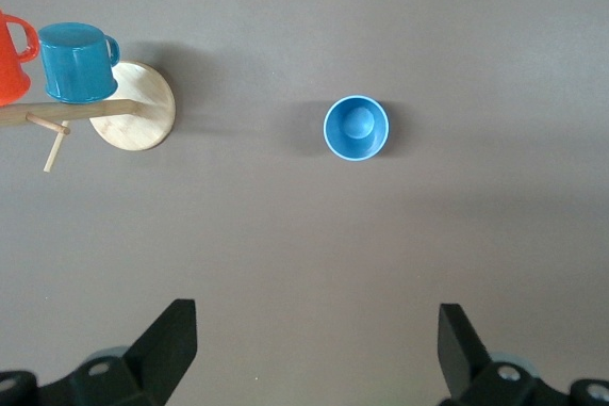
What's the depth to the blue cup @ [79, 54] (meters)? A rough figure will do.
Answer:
Roughly 0.44 m.
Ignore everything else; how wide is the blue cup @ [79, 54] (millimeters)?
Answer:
Just about 87 mm.
